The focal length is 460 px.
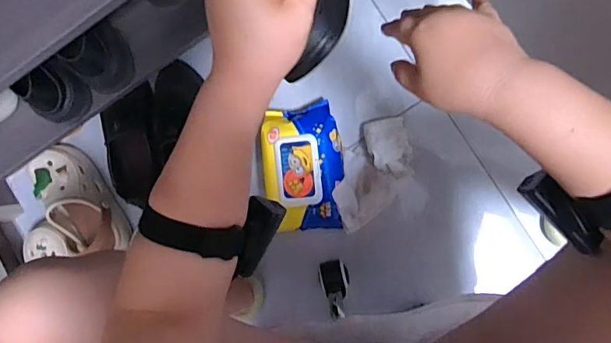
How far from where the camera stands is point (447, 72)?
33.5 cm

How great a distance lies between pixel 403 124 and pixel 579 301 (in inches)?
16.55

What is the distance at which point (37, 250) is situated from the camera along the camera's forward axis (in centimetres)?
79.2

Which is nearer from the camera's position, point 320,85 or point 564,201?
point 564,201

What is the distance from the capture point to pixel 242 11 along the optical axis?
0.293m

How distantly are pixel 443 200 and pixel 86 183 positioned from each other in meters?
0.627

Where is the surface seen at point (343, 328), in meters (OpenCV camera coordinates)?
(0.052, 0.214, 0.621)

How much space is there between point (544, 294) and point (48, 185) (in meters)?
0.762

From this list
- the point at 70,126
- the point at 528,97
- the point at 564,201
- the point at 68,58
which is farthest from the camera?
the point at 70,126

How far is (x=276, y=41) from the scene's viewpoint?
1.011ft

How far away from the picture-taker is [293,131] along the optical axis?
2.420 ft

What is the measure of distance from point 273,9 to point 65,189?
645mm

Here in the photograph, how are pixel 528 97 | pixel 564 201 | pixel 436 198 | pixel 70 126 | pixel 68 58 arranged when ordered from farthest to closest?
pixel 436 198 → pixel 70 126 → pixel 68 58 → pixel 564 201 → pixel 528 97

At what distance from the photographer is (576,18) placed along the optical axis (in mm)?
502

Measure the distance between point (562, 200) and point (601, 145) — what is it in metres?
0.066

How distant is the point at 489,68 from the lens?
0.317 meters

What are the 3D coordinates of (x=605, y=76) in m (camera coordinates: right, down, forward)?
(0.331, -0.104, 0.501)

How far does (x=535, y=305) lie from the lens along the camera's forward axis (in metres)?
0.453

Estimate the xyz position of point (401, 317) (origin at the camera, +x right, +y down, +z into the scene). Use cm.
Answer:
(13.2, 20.0, 62.5)

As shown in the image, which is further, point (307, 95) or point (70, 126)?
point (307, 95)

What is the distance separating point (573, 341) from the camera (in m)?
0.420

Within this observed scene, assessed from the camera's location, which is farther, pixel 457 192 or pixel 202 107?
pixel 457 192

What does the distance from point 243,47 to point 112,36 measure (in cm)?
42.6
